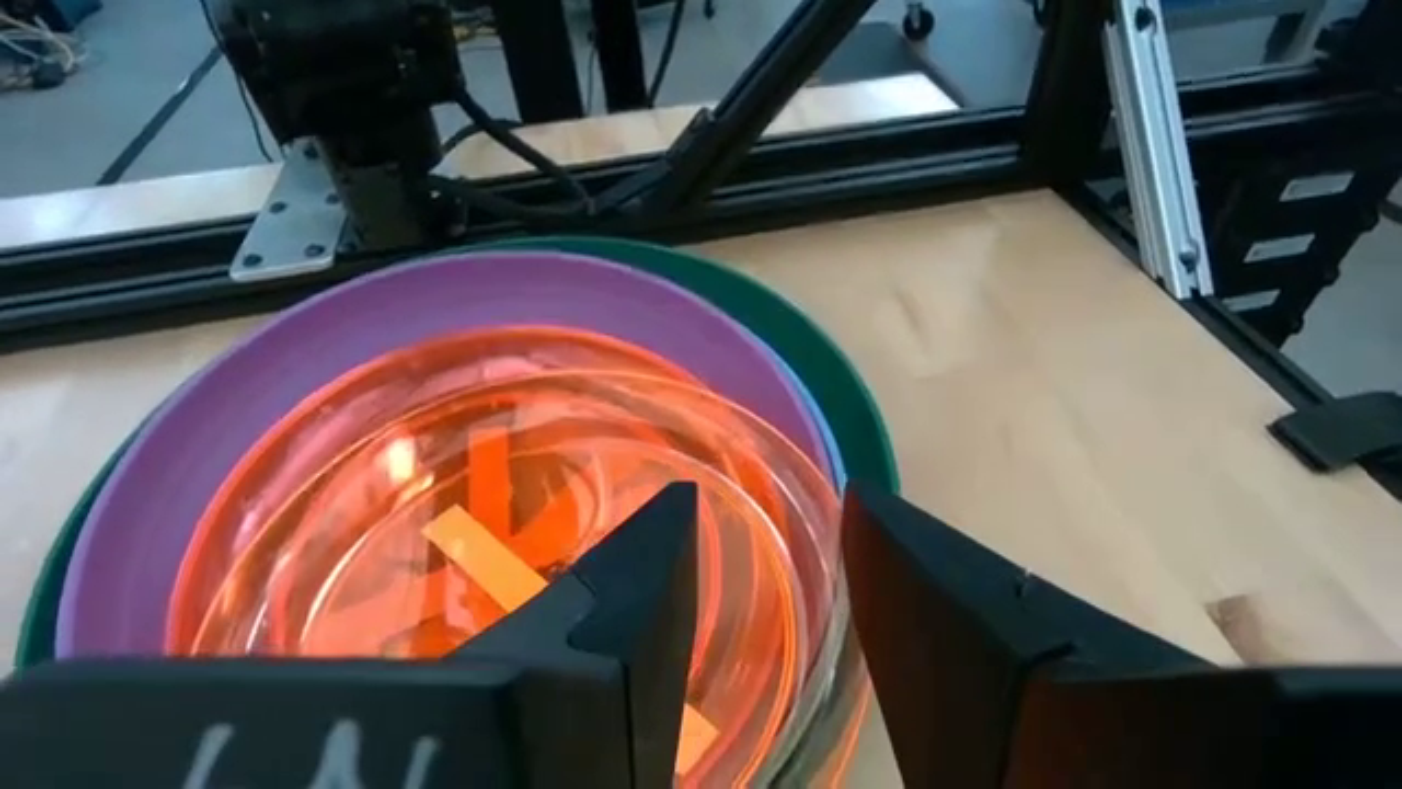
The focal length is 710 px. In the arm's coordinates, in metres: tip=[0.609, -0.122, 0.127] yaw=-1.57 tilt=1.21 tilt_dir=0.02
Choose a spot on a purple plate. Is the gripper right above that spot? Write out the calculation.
Purple plate: pixel (327, 329)
Spot straight below the gripper: (773, 748)
Gap right in the picture ≈ -0.134 m
Gap up in the picture ≈ 0.115 m
Picture right, in the arm's axes = (cos(yaw), sin(yaw)) = (cos(-1.57), sin(-1.57)) = (0.001, -1.000)
Picture up, in the arm's axes = (-sin(yaw), cos(yaw)) = (1.000, 0.001)
Move = gap right × picture right + gap up × picture up = -0.134 × (0.001, -1.000) + 0.115 × (1.000, 0.001) = (0.115, 0.134) m
New position = tip + move = (0.609, -0.122) + (0.115, 0.134) = (0.724, 0.012) m
Length of the move = √(0.115² + 0.134²) = 0.177 m
Lined up (within 0.02 m)? 0.177 ≥ 0.02, so no
